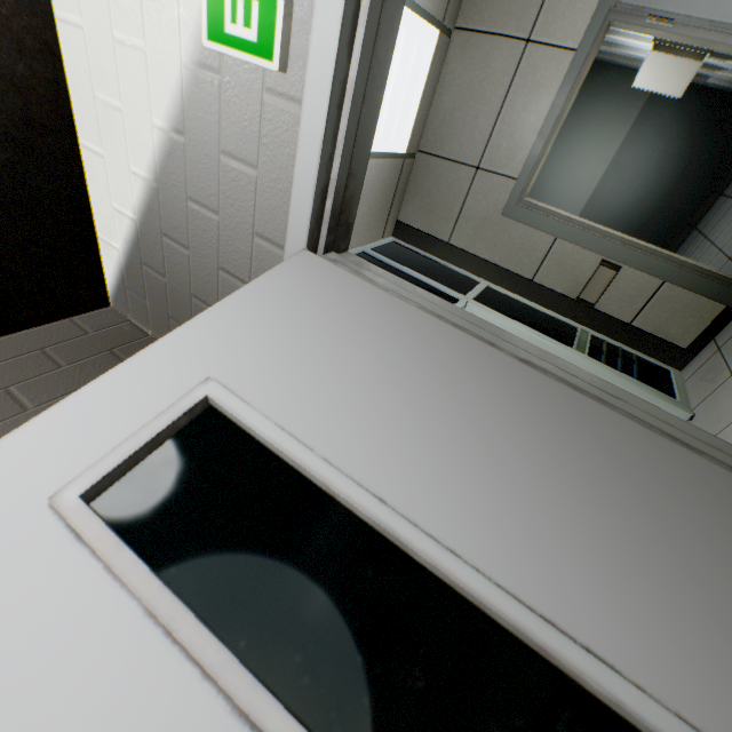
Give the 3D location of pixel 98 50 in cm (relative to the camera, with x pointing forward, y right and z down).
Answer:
(126, -92, -109)

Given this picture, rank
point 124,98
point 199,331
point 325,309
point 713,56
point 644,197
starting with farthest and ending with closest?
point 644,197 → point 713,56 → point 124,98 → point 325,309 → point 199,331

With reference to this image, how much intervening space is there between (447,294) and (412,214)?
126 centimetres

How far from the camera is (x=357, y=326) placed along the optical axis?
899mm

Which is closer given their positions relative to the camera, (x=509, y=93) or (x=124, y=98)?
(x=124, y=98)

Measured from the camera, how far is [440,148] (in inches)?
149

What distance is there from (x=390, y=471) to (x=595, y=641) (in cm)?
38

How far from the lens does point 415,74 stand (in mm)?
3193

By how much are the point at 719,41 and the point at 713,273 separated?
165 cm

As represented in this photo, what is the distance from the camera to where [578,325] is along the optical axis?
3754 millimetres

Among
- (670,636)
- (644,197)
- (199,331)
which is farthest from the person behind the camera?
(644,197)

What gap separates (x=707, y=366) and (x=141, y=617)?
4.12 meters

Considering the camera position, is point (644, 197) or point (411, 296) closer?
point (411, 296)

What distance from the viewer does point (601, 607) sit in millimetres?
565

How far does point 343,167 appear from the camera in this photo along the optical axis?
1.03 meters

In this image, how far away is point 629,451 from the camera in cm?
75

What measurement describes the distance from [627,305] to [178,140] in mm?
3890

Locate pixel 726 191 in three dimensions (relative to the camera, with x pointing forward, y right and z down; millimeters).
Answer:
(5277, 5203, -2515)

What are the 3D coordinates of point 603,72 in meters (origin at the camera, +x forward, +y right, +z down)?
(5.59, 3.62, -4.48)

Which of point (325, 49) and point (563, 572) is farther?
point (325, 49)

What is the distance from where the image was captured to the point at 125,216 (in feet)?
5.23

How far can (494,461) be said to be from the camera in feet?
2.31

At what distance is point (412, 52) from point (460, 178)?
3.93ft
